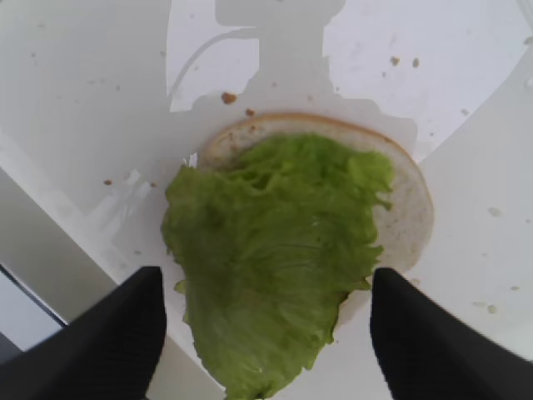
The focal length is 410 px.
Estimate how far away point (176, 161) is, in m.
0.15
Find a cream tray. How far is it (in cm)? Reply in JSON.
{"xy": [466, 101], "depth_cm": 13.6}
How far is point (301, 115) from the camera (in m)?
0.14
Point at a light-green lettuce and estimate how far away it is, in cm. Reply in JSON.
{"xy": [275, 251], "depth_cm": 12.8}
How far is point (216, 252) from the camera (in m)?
0.12
